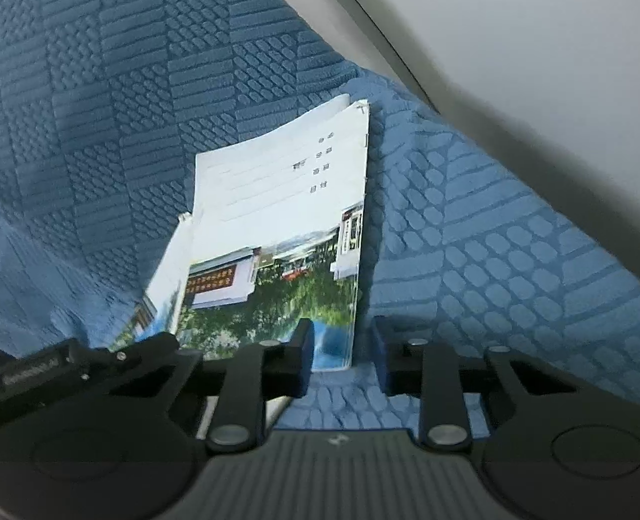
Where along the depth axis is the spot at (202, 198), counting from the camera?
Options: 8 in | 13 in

13 in

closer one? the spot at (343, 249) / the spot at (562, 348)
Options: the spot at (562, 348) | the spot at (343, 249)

the spot at (562, 348)

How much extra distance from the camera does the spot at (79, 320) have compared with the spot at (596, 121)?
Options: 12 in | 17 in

12 in

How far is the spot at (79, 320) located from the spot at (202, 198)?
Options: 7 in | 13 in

13 in

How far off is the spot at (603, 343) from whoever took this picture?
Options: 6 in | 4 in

4 in

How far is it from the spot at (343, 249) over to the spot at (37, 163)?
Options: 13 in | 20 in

13 in

